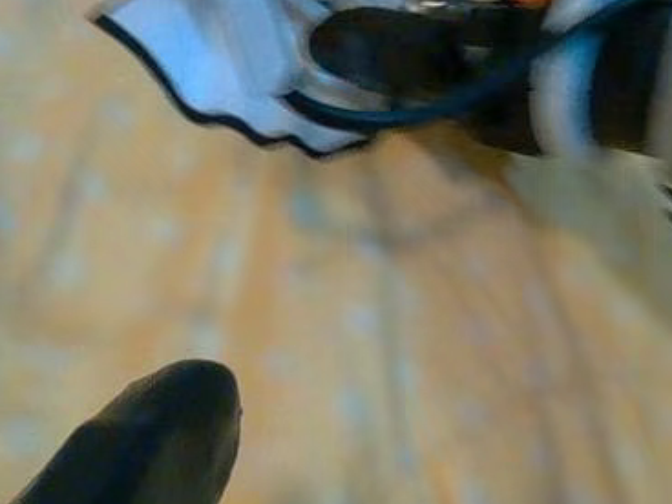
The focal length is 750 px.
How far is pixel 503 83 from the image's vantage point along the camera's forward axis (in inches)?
9.65

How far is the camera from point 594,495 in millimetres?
203

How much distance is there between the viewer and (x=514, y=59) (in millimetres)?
243

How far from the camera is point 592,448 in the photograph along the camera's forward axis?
0.211 m

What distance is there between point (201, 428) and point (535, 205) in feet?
0.610

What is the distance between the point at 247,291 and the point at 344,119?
0.214ft

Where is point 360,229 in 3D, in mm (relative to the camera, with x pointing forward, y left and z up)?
(226, -8, 6)

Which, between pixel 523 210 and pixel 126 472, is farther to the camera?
pixel 523 210

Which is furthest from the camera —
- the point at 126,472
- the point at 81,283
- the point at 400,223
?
the point at 400,223

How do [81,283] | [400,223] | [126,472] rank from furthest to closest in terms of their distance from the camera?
1. [400,223]
2. [81,283]
3. [126,472]

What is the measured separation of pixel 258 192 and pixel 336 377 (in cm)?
6.1

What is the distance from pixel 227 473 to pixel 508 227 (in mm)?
162

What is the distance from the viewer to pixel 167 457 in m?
0.078

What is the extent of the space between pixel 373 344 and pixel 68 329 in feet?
0.253

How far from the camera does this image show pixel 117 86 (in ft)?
0.754

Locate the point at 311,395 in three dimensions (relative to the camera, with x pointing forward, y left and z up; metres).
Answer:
(0.192, 0.006, -0.037)

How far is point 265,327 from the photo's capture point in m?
0.199

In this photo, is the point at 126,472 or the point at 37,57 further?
the point at 37,57

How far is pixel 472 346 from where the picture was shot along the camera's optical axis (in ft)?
0.710

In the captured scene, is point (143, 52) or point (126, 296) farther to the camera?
point (143, 52)

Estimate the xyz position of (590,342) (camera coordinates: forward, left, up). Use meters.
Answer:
(0.231, -0.081, -0.029)

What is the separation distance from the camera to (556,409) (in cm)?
21.4

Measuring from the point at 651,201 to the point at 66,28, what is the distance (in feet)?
0.674
